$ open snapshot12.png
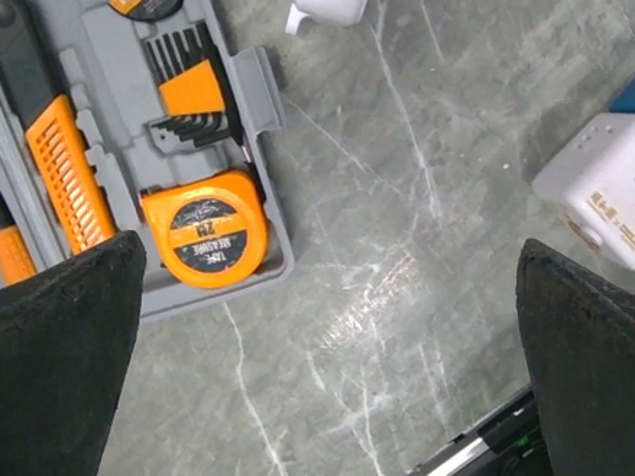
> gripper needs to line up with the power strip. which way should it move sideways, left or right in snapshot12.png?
right
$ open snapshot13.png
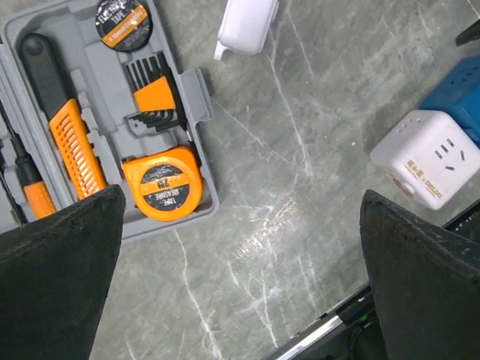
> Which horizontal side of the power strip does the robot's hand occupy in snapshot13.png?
left
